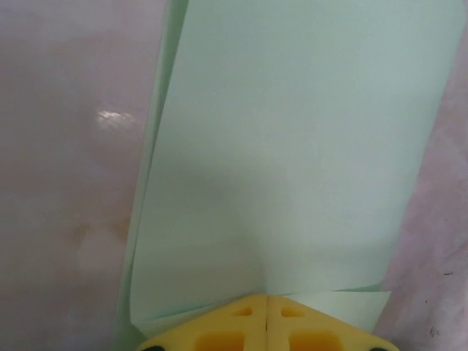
Q1. What depth does the camera see the pale mint-green paper sheet located at (307,89) at? Answer in a sentence.
A1. The z-distance from the camera to the pale mint-green paper sheet located at (307,89) is 86 mm.

Q2. Please give the horizontal and the vertical move that line up the jaws with the pale mint-green paper sheet located at (307,89). Answer in a sentence.
A2. In its own frame, the gripper should go toward the pale mint-green paper sheet located at (307,89) by 10 mm to the right and 58 mm up.

